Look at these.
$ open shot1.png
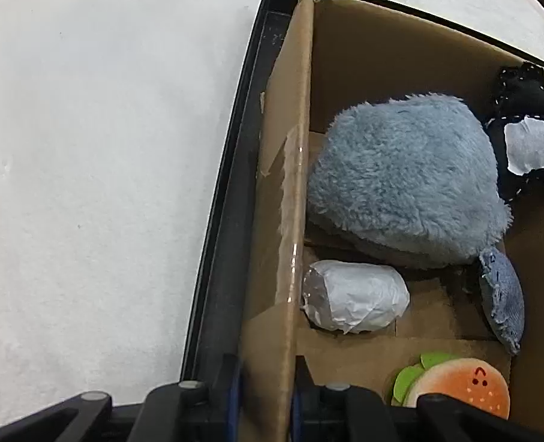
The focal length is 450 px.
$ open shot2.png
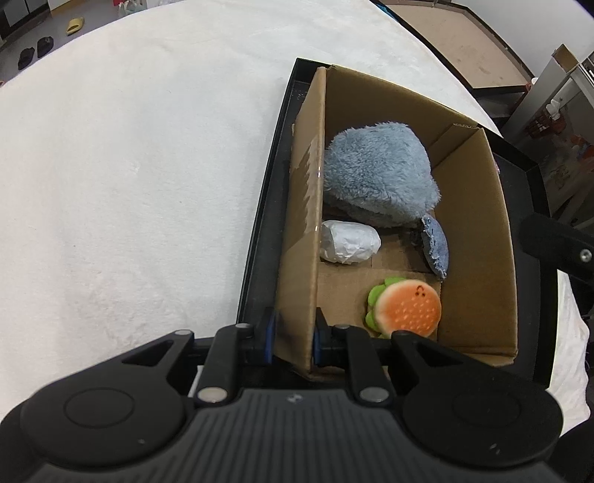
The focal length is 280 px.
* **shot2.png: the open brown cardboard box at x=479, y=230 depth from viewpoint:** 17.9cm
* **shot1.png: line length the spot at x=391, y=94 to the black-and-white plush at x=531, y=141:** 7.0cm
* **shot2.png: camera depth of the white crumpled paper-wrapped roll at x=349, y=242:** 18.1cm
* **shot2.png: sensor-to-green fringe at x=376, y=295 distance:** 19.5cm
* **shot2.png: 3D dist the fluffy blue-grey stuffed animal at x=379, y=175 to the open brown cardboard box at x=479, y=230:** 9.9cm
